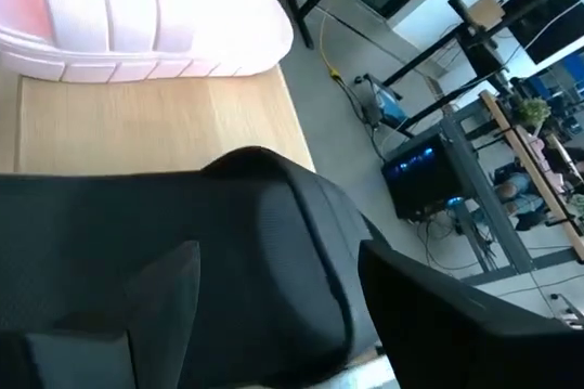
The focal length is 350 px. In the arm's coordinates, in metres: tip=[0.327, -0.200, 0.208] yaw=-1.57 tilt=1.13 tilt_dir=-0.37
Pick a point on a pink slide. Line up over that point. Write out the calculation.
Pink slide: pixel (62, 40)
Spot straight below the gripper: (178, 311)
Error right in the picture ≈ -0.084 m
Error up in the picture ≈ 0.090 m
Picture right, in the arm's axes = (cos(yaw), sin(yaw)) = (cos(-1.57), sin(-1.57)) = (0.001, -1.000)
Picture up, in the arm's axes = (-sin(yaw), cos(yaw)) = (1.000, 0.001)
Move = error right × picture right + error up × picture up = -0.084 × (0.001, -1.000) + 0.090 × (1.000, 0.001) = (0.090, 0.084) m
Goal = tip + move = (0.327, -0.200) + (0.090, 0.084) = (0.417, -0.116) m
Length of the move = √(0.090² + 0.084²) = 0.123 m
Already lined up (within 0.02 m)? 0.123 ≥ 0.02, so no
